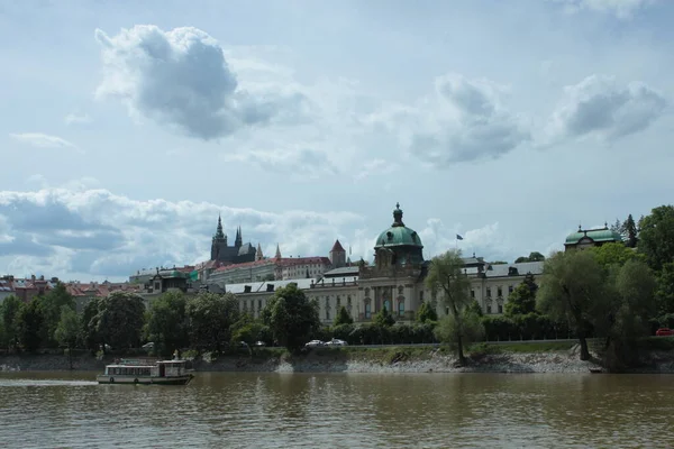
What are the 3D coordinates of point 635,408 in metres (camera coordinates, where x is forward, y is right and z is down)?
(54.00, 19.56, 12.04)

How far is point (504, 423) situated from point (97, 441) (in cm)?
2251

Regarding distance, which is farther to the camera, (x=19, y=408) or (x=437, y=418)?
(x=19, y=408)

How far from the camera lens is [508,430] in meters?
44.5

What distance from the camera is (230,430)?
46469mm

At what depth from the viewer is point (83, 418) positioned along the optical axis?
5384cm

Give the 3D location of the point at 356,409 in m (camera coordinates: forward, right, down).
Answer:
(56.75, 1.35, 12.73)

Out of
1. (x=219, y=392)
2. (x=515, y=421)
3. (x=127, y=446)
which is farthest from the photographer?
(x=219, y=392)

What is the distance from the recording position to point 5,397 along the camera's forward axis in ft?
234

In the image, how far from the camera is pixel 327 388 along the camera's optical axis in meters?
77.0

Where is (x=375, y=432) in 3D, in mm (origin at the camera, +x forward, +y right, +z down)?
(44438, 2091, 11244)

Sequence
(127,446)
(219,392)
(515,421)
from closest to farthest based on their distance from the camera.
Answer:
(127,446), (515,421), (219,392)

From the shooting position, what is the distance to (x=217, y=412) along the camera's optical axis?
56250 millimetres

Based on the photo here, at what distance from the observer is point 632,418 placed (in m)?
48.8

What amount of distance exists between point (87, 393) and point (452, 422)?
4169 cm

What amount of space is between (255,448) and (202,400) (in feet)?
92.2

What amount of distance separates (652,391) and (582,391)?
537 cm

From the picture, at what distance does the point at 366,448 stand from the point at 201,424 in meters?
13.8

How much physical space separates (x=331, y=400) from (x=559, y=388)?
20.0m

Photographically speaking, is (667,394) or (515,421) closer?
(515,421)

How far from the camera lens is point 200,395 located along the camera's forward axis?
235 feet

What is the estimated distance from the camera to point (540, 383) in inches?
3029

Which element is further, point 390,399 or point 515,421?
point 390,399
